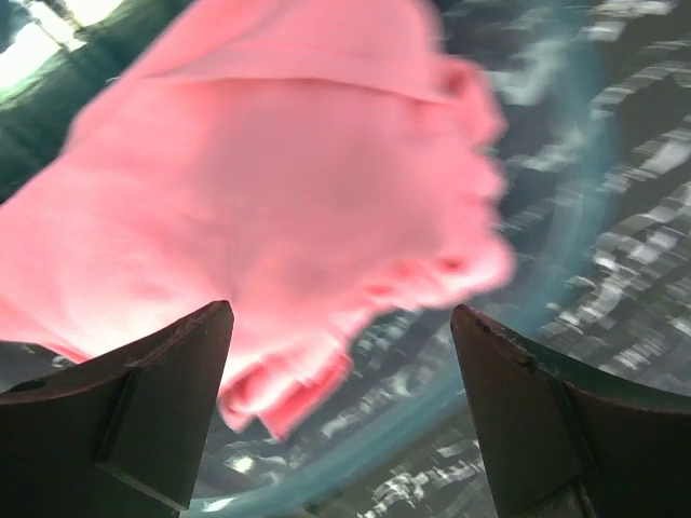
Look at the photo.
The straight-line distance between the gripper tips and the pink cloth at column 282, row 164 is 0.06 metres.
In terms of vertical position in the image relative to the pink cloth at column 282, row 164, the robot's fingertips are further down.
